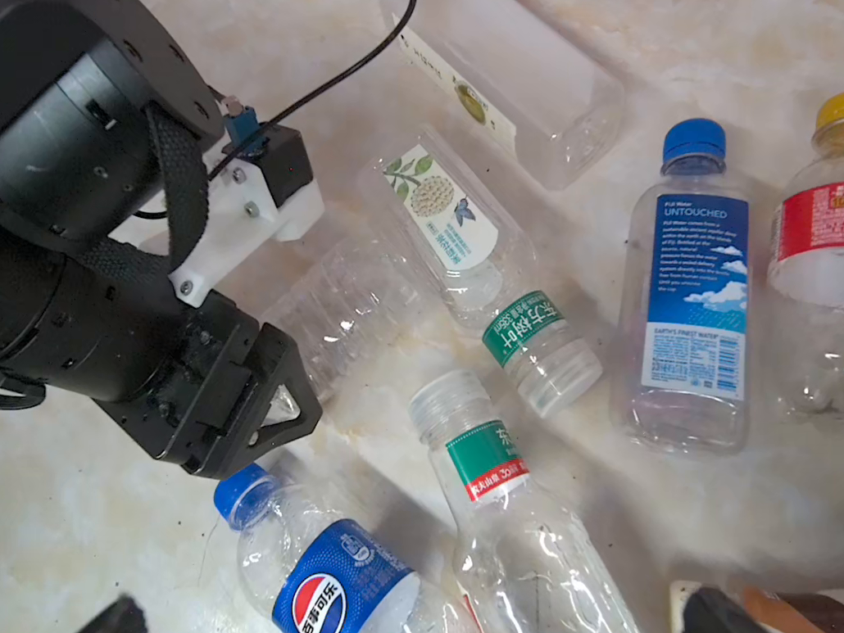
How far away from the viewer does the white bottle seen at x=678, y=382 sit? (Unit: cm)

24.1 centimeters or so.

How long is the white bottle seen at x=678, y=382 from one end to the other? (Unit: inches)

Maybe 6.4 inches.

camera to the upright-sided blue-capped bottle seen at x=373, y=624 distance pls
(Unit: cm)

Approximately 23.1 centimeters.

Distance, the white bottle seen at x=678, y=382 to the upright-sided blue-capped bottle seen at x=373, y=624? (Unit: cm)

The distance is about 16.3 centimeters.

